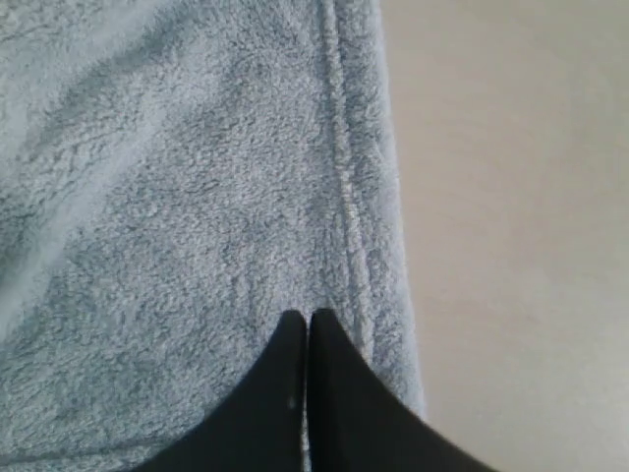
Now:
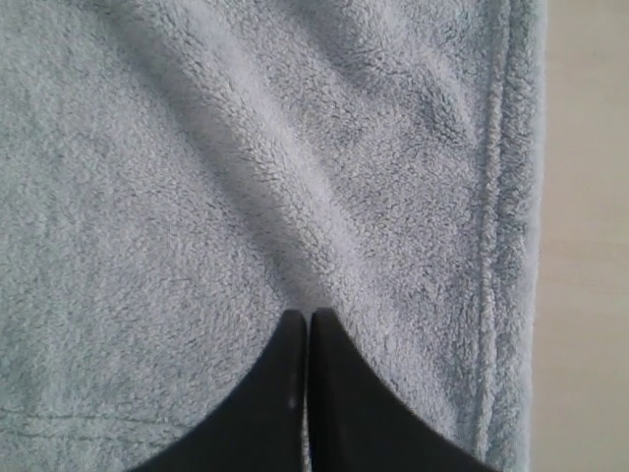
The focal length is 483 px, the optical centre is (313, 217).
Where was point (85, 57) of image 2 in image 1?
out of view
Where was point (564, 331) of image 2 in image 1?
out of view
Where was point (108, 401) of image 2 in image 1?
out of view
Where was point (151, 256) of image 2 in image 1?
out of view
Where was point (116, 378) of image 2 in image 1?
out of view
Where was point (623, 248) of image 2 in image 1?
out of view
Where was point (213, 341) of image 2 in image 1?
out of view
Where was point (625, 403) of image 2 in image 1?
out of view
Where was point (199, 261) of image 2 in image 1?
out of view
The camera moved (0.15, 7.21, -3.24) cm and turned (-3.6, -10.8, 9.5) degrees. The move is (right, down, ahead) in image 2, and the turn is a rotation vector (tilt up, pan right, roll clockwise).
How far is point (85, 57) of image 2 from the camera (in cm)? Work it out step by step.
Same point in image 1: out of view, so can't triangulate
Depth ≈ 18.5 cm
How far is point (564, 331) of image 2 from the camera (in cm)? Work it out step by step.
Same point in image 1: out of view, so can't triangulate
Depth ≈ 19.1 cm
